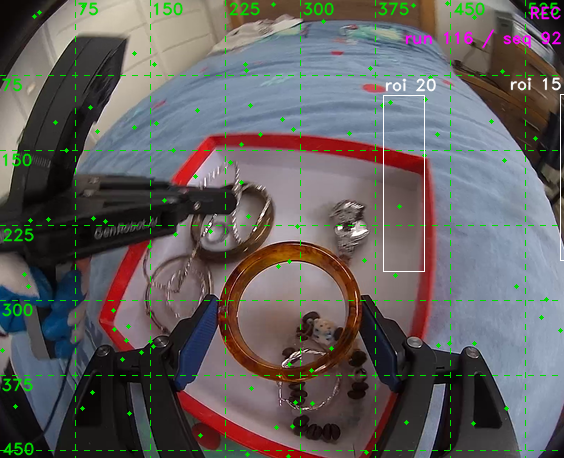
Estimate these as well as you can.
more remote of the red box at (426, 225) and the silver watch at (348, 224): the silver watch
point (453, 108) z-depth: 24.5 cm
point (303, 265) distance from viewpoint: 14.7 cm
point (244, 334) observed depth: 12.9 cm
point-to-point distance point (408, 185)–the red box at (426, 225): 5.2 cm
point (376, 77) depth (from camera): 34.3 cm
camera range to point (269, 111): 28.3 cm
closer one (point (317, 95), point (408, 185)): point (408, 185)
